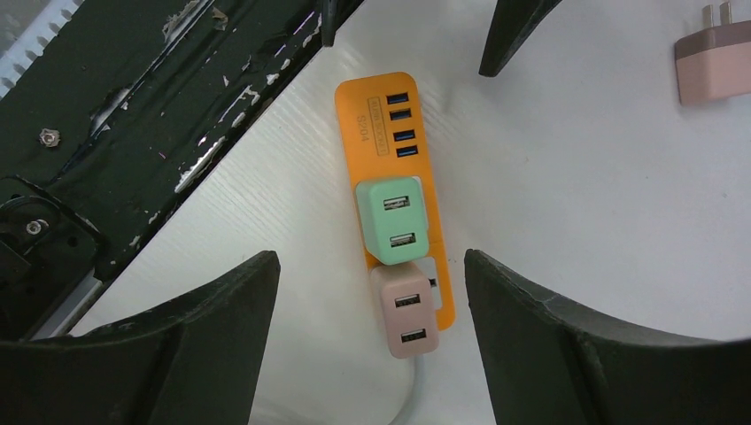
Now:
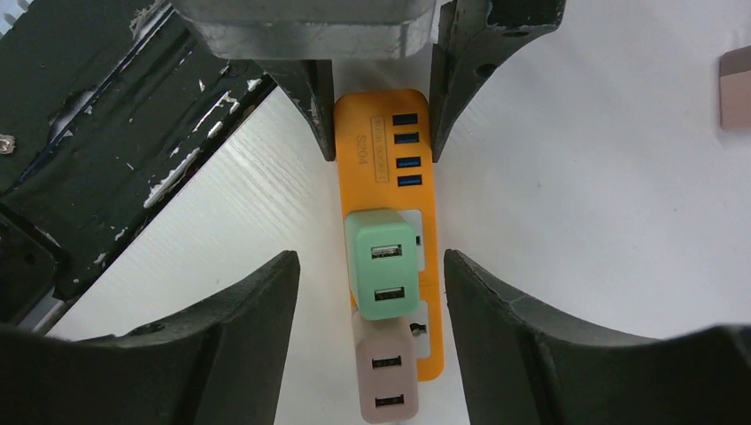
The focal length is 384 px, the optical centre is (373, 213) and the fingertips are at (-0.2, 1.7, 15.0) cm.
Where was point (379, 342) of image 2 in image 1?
[399, 284]
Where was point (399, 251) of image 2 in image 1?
[407, 202]
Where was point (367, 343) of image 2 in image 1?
[388, 286]
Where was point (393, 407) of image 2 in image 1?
[417, 341]
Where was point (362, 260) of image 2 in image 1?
[377, 211]
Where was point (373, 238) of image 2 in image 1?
[384, 192]
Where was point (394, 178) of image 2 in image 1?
[393, 150]
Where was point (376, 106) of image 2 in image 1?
[372, 89]
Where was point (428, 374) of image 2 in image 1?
[442, 323]
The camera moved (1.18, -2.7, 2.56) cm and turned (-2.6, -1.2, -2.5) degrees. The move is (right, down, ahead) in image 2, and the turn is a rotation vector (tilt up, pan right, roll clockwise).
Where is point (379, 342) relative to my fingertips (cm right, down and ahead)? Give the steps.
Match in image 1: (399, 284)
Lens distortion: small
With the camera's turn undone = (399, 284) rotated by (2.6, 1.2, 2.5) degrees = (404, 267)
Shift in y = 267 − 342 = -75 px
Pixels from centre = 267 − 213 = 54 px
Depth = (focal length × move down − pixels from centre × move ahead) / shift = (384 × (-2.7) − 54 × 2.56) / (-75) = (-1036.8 − 138.24) / (-75) = -1175.04 / (-75) = 15.7 cm
Right of the camera = (x − centre x) × depth / focal length = (379 − 373) × 15.7 / 384 = 0.2 cm
Down from the camera = (y − centre y) × depth / focal length = (342 − 213) × 15.7 / 384 = 5.3 cm
From the fingertips = (right, down, depth) − fingertips = (0.2, 5.3, 15.7) − (-0.2, 1.7, 15.0) = (0.4, 3.6, 0.7) cm
If I closed now, would that point be between the fingertips? no
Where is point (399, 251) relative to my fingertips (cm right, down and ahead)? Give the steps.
Match in image 1: (407, 202)
Lens distortion: small
With the camera's turn undone = (407, 202) rotated by (2.6, 1.2, 2.5) degrees = (416, 186)
Shift in y = 186 − 251 = -65 px
Pixels from centre = 186 − 213 = -27 px
Depth = (focal length × move down − pixels from centre × move ahead) / shift = (384 × (-2.7) − (-27) × 2.56) / (-65) = (-1036.8 − (-69.12)) / (-65) = -967.68 / (-65) = 14.9 cm
Right of the camera = (x − centre x) × depth / focal length = (399 − 373) × 14.9 / 384 = 1.0 cm
Down from the camera = (y − centre y) × depth / focal length = (251 − 213) × 14.9 / 384 = 1.5 cm
From the fingertips = (right, down, depth) − fingertips = (1.0, 1.5, 14.9) − (-0.2, 1.7, 15.0) = (1.2, -0.2, -0.1) cm
If I closed now, would that point be between the fingertips? yes
